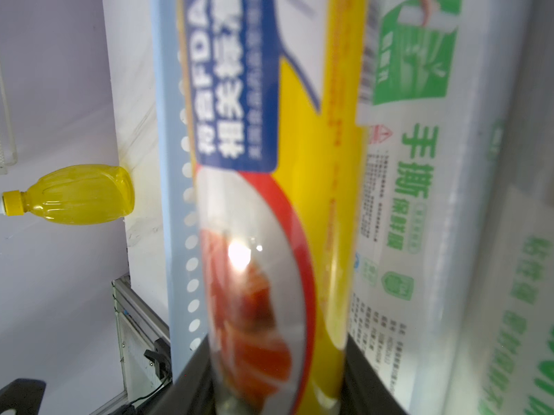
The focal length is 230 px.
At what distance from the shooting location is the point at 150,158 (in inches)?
13.07

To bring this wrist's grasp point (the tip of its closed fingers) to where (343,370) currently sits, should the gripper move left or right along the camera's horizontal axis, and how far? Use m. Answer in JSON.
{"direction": "right", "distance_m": 0.020}

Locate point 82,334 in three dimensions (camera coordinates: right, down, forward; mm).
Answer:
(-411, 250, 492)

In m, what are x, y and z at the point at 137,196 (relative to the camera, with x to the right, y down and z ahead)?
(-0.230, -0.017, 0.381)

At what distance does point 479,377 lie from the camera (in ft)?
0.276

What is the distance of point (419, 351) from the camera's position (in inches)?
3.97

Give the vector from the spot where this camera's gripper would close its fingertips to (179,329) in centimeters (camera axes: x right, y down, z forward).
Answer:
(-6.8, 3.0, 6.6)

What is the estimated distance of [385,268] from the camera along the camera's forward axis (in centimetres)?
10.2

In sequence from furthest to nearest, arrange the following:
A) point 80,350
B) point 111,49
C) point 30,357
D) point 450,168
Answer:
point 80,350 → point 30,357 → point 111,49 → point 450,168

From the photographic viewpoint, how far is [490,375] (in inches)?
3.22

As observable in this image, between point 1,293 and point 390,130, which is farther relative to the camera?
point 1,293

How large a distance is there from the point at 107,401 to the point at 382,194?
780 mm

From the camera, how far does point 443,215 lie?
0.296ft

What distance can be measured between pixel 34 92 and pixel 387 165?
1.804 feet

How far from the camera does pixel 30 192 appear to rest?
1.005ft

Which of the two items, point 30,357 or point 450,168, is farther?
point 30,357

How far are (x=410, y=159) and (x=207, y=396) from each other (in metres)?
0.103

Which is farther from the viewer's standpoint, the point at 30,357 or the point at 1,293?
the point at 30,357

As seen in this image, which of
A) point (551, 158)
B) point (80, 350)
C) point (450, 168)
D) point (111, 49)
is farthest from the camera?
point (80, 350)

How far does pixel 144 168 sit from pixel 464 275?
38.5 centimetres

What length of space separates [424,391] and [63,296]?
603mm

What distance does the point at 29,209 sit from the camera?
1.010ft

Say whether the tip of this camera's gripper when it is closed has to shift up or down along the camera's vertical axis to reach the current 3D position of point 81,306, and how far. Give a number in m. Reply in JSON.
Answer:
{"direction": "down", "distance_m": 0.142}

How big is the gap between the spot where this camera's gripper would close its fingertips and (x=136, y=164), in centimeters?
36.7

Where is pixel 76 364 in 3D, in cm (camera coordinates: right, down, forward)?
(-42.6, 31.1, 49.5)

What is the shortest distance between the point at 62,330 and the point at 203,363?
23.19 inches

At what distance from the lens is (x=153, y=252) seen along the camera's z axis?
14.48 inches
